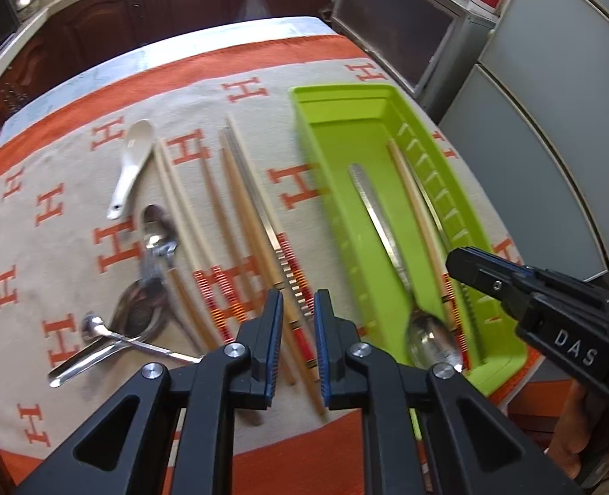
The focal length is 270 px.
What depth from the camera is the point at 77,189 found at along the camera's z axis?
0.207m

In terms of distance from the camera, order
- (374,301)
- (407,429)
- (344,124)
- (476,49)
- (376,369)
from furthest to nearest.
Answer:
1. (476,49)
2. (344,124)
3. (374,301)
4. (376,369)
5. (407,429)

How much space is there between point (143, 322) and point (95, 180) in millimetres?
160

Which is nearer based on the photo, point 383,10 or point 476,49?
point 476,49

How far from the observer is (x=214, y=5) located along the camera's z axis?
25.12 inches

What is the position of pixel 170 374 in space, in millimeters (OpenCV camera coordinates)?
(-41, 41, 71)

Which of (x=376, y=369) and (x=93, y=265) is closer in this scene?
(x=376, y=369)

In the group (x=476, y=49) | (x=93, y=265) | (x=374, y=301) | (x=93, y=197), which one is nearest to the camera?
(x=374, y=301)

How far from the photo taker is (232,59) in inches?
11.76

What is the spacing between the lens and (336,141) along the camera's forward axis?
0.259 metres

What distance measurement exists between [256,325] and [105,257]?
0.180 m

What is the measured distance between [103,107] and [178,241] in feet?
0.794

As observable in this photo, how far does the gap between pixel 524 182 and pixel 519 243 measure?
151 millimetres

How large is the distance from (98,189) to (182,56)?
0.244 metres

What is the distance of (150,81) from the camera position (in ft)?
0.889

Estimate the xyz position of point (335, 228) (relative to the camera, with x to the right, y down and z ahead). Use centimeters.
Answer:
(2.4, -1.5, 21.2)

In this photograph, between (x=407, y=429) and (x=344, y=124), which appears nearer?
(x=407, y=429)

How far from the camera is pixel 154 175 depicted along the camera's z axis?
22.4cm

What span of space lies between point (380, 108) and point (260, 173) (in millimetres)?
155

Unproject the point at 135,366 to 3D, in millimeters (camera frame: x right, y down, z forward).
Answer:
(-127, 94, 166)

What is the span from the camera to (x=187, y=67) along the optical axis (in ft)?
0.934

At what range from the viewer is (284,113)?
0.878 feet

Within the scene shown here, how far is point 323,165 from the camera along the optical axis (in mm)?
191
